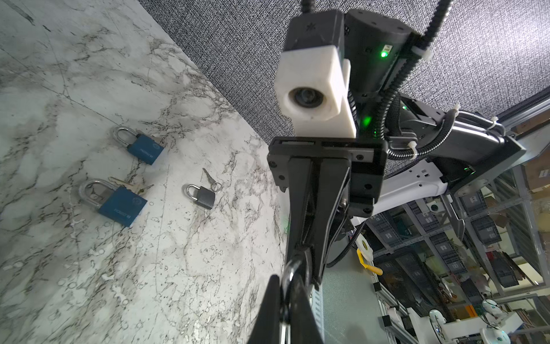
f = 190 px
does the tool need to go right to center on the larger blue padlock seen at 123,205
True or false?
False
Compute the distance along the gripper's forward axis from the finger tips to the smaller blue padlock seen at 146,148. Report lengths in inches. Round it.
8 inches
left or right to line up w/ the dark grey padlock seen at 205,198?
Left
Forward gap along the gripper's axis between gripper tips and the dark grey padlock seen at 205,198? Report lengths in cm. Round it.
22 centimeters
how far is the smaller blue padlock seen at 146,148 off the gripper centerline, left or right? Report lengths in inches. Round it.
Left 8 inches
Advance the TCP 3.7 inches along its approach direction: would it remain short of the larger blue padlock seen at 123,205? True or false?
True
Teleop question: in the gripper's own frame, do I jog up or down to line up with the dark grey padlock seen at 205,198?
Down
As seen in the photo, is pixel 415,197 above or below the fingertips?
Above
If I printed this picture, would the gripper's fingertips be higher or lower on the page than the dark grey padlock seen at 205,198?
Lower
